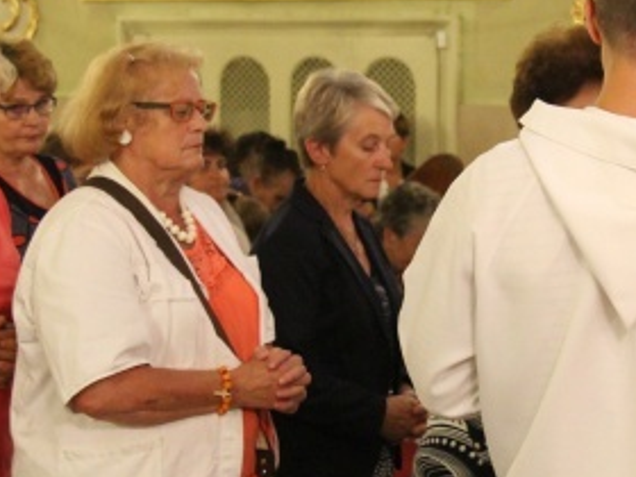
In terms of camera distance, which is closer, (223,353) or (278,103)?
(223,353)

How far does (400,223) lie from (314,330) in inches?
32.0

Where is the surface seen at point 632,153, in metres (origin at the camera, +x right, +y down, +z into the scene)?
(0.40, -0.11, 2.46)

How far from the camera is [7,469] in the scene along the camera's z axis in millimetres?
3969

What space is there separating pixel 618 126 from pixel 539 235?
7.0 inches

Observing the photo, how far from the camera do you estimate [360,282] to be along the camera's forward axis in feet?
14.0

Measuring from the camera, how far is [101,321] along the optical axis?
350cm

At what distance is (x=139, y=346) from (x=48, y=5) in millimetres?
7415

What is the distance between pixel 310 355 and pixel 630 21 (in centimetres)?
183

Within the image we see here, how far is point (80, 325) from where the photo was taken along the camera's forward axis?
350 centimetres

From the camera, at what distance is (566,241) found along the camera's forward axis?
2.51m

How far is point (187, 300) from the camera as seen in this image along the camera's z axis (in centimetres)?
365

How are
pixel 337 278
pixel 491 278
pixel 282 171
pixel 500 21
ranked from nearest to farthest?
pixel 491 278 < pixel 337 278 < pixel 282 171 < pixel 500 21

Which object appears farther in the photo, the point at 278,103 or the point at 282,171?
the point at 278,103

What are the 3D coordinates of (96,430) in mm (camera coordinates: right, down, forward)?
(-405, 351, 3597)

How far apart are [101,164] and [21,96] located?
2.76 feet

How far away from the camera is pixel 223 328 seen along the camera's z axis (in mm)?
3727

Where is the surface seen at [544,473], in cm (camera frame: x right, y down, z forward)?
(30, 31, 254)

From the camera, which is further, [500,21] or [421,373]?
[500,21]

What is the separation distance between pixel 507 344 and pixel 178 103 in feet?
4.50

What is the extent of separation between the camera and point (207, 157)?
6.34 metres

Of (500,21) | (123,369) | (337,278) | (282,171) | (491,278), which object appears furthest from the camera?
(500,21)

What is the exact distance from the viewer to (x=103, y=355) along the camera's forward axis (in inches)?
137
